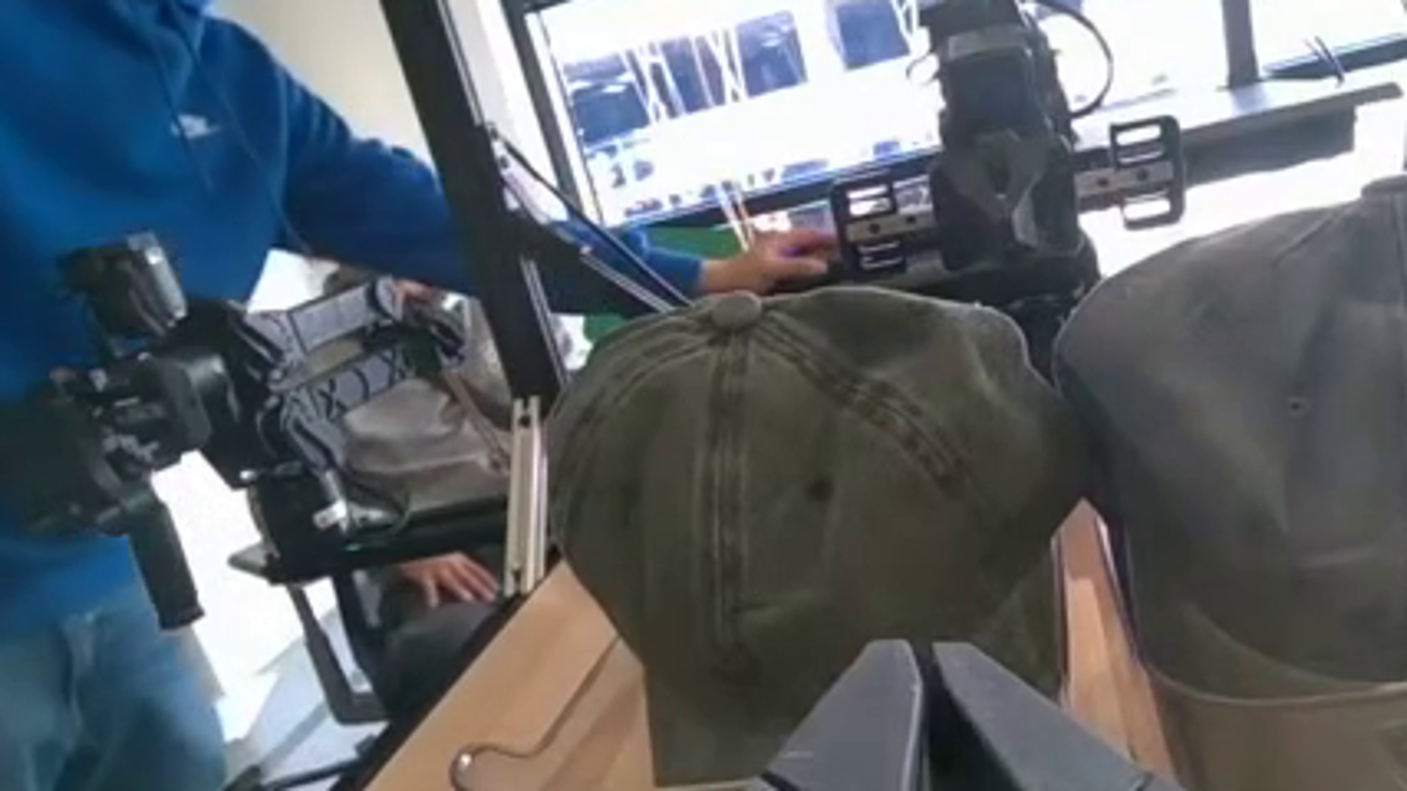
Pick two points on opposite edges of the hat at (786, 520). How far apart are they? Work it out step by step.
Actual span ≈ 16.8 cm
Opposite edges: (578, 579), (1080, 439)
Span in the image = sqrt((1080 - 578)^2 + (579 - 439)^2) = 521 px
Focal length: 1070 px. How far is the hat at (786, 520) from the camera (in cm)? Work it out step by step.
Distance = focal length * actual span / span in the image = 1070 * 16.8 / 521 = 34.5 cm
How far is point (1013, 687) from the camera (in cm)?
9.2
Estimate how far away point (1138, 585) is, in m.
0.324
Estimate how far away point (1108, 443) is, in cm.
31.5
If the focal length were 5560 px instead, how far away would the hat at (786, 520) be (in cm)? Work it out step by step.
Distance = focal length * actual span / span in the image = 5560 * 16.8 / 521 = 179.3 cm
